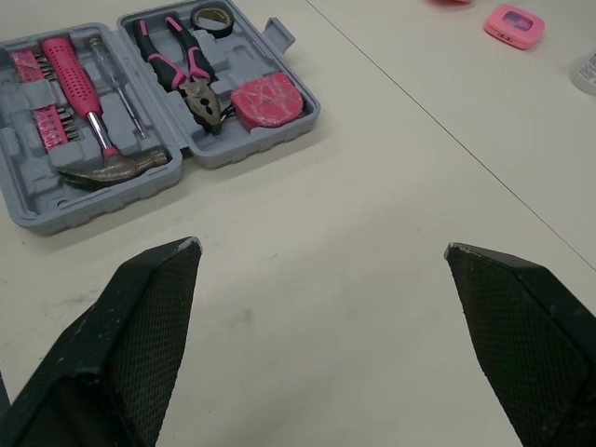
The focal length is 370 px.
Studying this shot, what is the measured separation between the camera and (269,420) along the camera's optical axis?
0.688 ft

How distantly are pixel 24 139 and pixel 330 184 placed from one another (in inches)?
9.52

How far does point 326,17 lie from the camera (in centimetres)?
41.6

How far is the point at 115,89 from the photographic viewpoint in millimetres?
315

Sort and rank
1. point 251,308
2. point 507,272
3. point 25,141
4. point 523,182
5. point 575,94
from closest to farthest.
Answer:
point 507,272 < point 251,308 < point 25,141 < point 523,182 < point 575,94

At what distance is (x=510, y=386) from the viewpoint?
7.4 centimetres

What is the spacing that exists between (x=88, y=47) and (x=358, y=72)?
26.0 cm

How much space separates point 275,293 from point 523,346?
19.0 centimetres

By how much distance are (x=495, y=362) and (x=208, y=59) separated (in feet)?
1.121

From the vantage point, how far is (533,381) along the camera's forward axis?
0.067 metres

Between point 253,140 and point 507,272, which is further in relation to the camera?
point 253,140

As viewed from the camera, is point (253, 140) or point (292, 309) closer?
point (292, 309)

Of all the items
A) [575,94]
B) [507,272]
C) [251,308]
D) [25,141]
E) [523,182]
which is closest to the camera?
[507,272]

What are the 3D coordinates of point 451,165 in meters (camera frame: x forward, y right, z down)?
(0.324, 0.135, -0.054)

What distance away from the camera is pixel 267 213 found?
27.8 cm

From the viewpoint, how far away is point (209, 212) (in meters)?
0.273

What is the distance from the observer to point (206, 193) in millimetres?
281

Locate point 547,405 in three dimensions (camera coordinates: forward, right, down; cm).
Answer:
(6.4, 4.4, 3.2)

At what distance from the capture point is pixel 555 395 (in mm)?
62

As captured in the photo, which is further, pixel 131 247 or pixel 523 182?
pixel 523 182

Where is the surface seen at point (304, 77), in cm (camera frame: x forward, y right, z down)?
(35.8, 0.5, -14.6)

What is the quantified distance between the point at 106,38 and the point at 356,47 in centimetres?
24.9

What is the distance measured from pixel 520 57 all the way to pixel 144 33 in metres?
0.411
